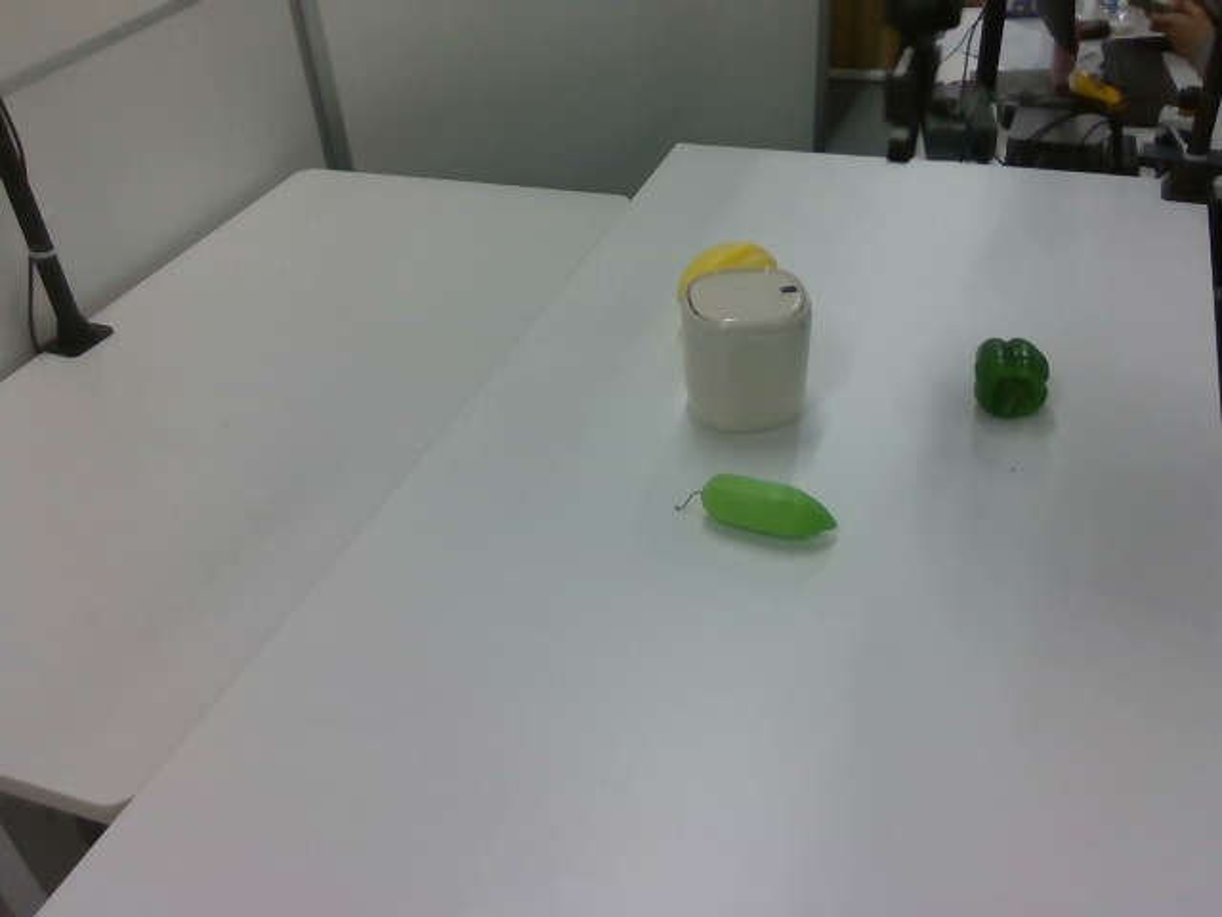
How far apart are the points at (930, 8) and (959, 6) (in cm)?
3.1
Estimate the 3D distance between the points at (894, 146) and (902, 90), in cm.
7.0
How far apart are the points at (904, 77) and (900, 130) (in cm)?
7.1
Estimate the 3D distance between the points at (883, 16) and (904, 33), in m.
0.032
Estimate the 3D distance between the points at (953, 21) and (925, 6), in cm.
3.4
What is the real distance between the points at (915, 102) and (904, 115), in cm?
2.1
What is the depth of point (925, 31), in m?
1.075
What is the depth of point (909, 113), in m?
1.103
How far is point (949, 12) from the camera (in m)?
1.070
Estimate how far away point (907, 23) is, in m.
1.076
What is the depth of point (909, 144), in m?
1.145
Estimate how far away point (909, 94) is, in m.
1.085
